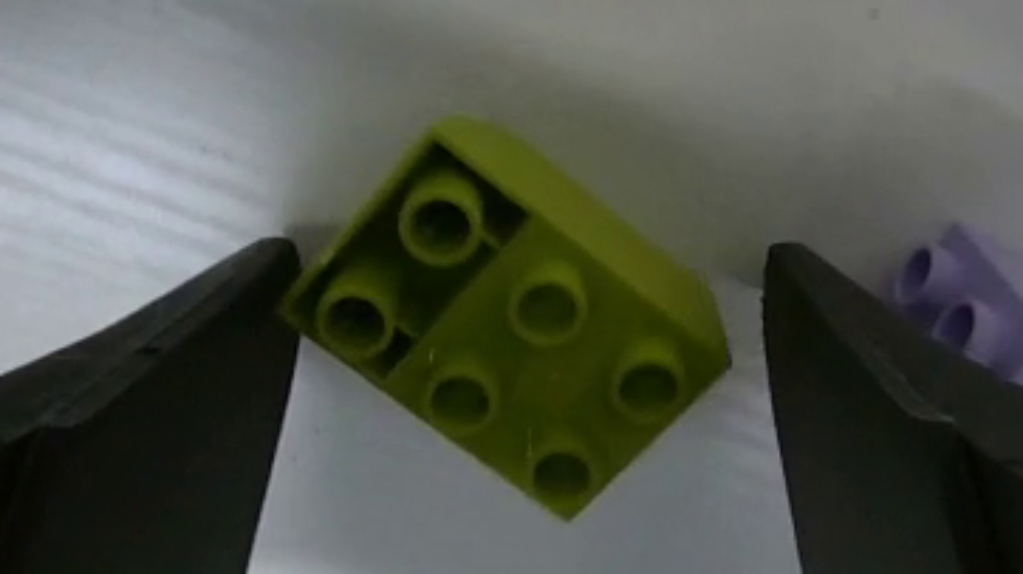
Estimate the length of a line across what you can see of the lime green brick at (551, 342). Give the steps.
Actual size ≈ 4.2 cm
Edges: (368, 202), (662, 427)
Size in the image = √((662 - 368)² + (427 - 202)²) = 370 px
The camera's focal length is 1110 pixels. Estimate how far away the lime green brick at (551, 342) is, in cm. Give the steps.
Depth = focal length · actual size / size in the image = 1110 · 4.2 / 370 = 12.6 cm
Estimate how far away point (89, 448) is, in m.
0.084
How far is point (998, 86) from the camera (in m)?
0.143
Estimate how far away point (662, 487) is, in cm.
16.3
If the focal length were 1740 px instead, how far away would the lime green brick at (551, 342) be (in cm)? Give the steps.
Depth = focal length · actual size / size in the image = 1740 · 4.2 / 370 = 19.8 cm
